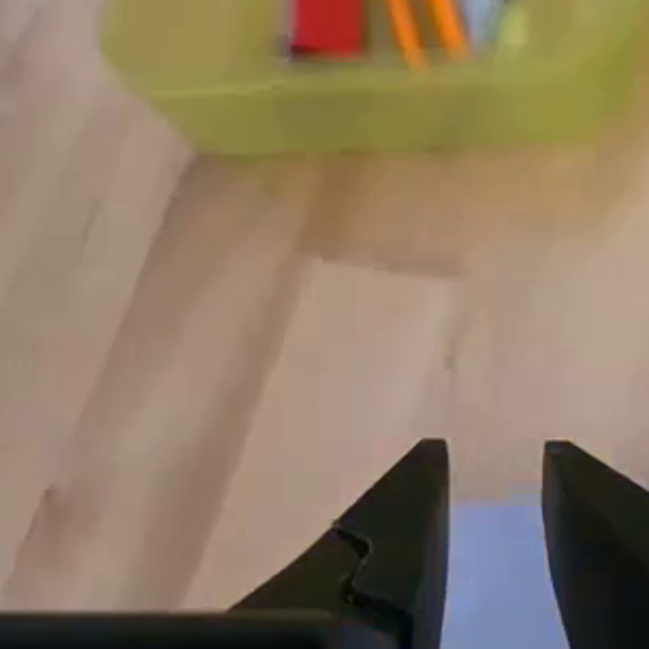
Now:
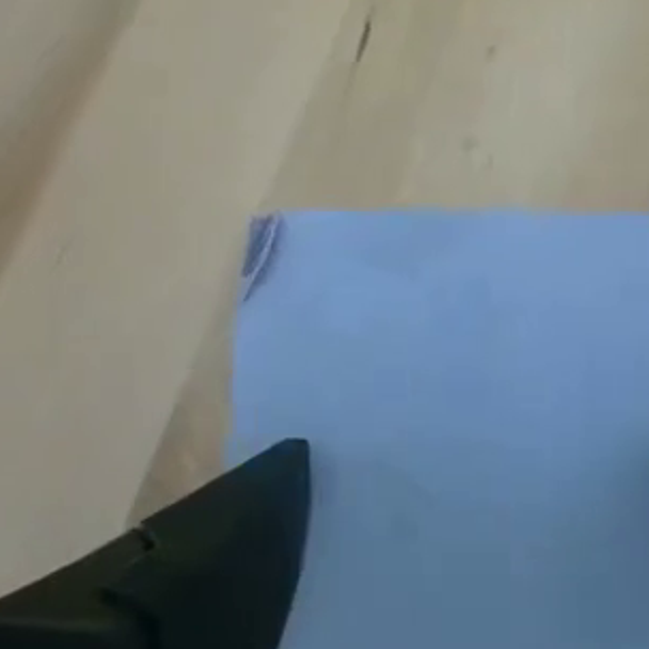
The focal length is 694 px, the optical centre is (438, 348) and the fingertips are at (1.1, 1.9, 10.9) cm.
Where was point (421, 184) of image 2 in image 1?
[509, 478]
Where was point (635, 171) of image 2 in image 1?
out of view
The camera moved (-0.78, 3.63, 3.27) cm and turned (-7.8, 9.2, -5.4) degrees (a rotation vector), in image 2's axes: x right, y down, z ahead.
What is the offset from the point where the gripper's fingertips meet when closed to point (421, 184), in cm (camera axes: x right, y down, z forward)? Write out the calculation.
Match in image 1: (509, 478)
Lens distortion: small
With the camera's turn undone = (509, 478) rotated by (7.8, -9.2, 5.4) degrees = (389, 383)
Disparity in y = 383 - 184 = 199 px
Pixels from centre = 383 - 348 = 35 px
Depth = (focal length * move down - pixels from centre * move ahead) / disparity = (694 * 3.63 - 35 * 3.27) / 199 = (2519.22 - 114.45) / 199 = 2404.77 / 199 = 12.1 cm
Right of the camera = (x - centre x) * depth / focal length = (421 - 438) * 12.1 / 694 = -0.3 cm
Down from the camera = (y - centre y) * depth / focal length = (184 - 348) * 12.1 / 694 = -2.9 cm
From the fingertips = (right, down, depth) - fingertips = (-0.3, -2.9, 12.1) - (1.1, 1.9, 10.9) = (-1.4, -4.8, 1.2) cm
Is that point where the fingertips would close? no
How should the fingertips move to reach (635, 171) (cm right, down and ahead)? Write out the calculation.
Match in image 1: out of view, so can't triangulate
Depth ≈ 12.3 cm
Right of the camera = (x - centre x) * depth / focal length = (635 - 438) * 12.3 / 694 = 3.5 cm
Down from the camera = (y - centre y) * depth / focal length = (171 - 348) * 12.3 / 694 = -3.1 cm
From the fingertips = (right, down, depth) - fingertips = (3.5, -3.1, 12.3) - (1.1, 1.9, 10.9) = (2.4, -5.0, 1.4) cm
Is that point where the fingertips would close? no
